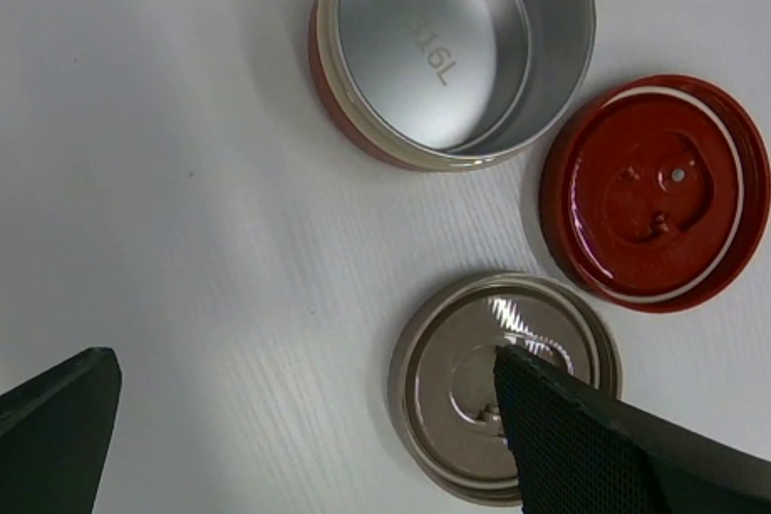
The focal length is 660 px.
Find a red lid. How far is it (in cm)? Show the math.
Location: (654, 178)
Opposite edges: (593, 288), (724, 92)
Span in the image = √((724 - 593)² + (288 - 92)²) = 236 px
Real span ≈ 11.4 cm
Depth = focal length × real span / span in the image = 660 × 11.4 / 236 = 31.9 cm
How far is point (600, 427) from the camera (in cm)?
9.5
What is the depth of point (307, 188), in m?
0.305
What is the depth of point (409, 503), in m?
0.329
